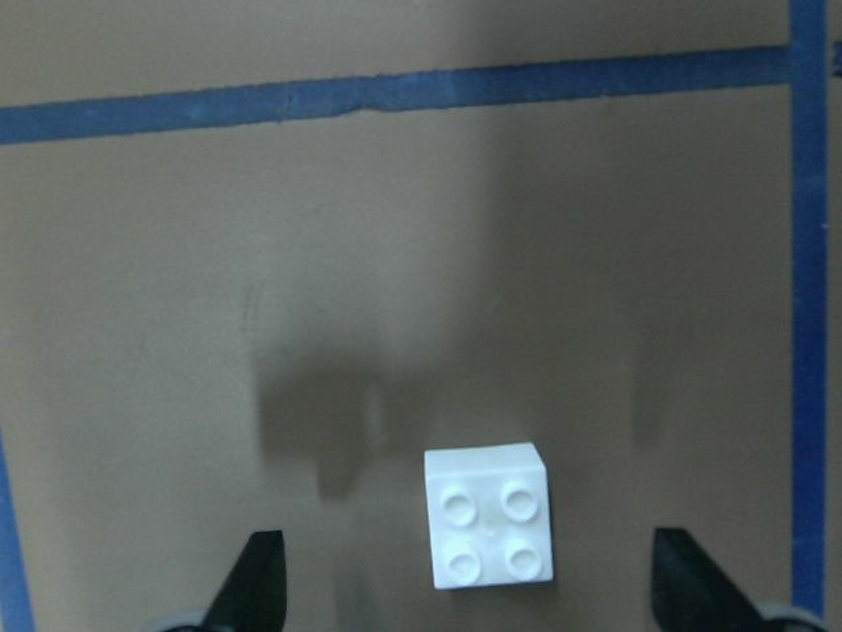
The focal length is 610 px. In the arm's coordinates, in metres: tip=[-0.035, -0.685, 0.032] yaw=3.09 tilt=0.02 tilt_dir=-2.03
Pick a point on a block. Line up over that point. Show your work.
Block: at (487, 493)
Going straight down, the gripper lands at: (470, 531)
Gap right in the image ≈ 0.004 m
Gap up in the image ≈ 0.010 m
Image right, in the arm's axes = (cos(yaw), sin(yaw)) = (cos(3.09), sin(3.09)) = (-0.999, 0.052)
Image up, in the arm's axes = (-sin(yaw), cos(yaw)) = (-0.052, -0.999)
Move = gap right * image right + gap up * image up = 0.004 * (-0.999, 0.052) + 0.010 * (-0.052, -0.999) = (-0.005, -0.010) m
Goal = tip + move = (-0.035, -0.685) + (-0.005, -0.010) = (-0.040, -0.695) m
Distance to move = sqrt((-0.005)^2 + (-0.010)^2) = 0.011 m
Lined up to begin with (within 0.02 m)? 0.011 < 0.02, so yes
